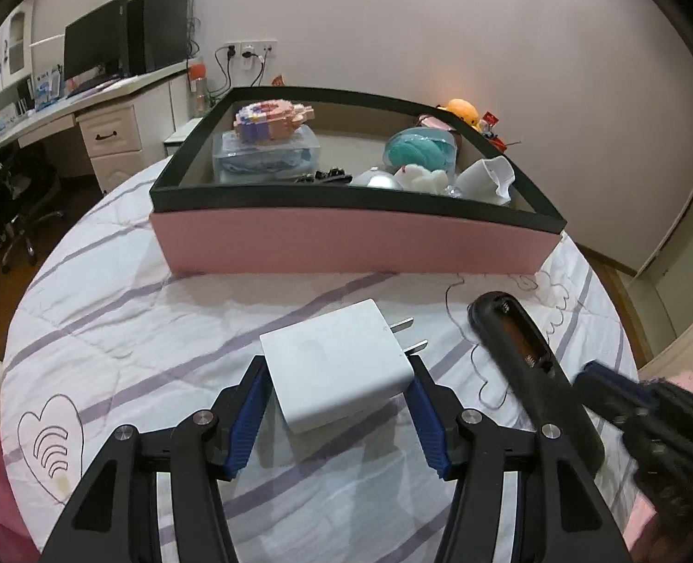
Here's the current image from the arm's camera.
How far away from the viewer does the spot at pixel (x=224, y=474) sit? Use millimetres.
The spot at pixel (x=224, y=474) has a depth from the camera of 57 millimetres.
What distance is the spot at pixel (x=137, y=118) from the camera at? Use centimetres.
In this image, the depth of the spot at pixel (x=137, y=118) is roughly 65.0 centimetres.
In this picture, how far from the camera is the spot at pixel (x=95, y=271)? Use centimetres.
The camera sees the spot at pixel (x=95, y=271) at a depth of 13.8 centimetres.
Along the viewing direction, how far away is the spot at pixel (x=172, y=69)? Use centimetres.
From where the picture was taken, the spot at pixel (x=172, y=69) is about 72.2 centimetres away.
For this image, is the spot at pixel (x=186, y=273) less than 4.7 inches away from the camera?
No.
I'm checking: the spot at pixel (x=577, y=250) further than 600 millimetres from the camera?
No.
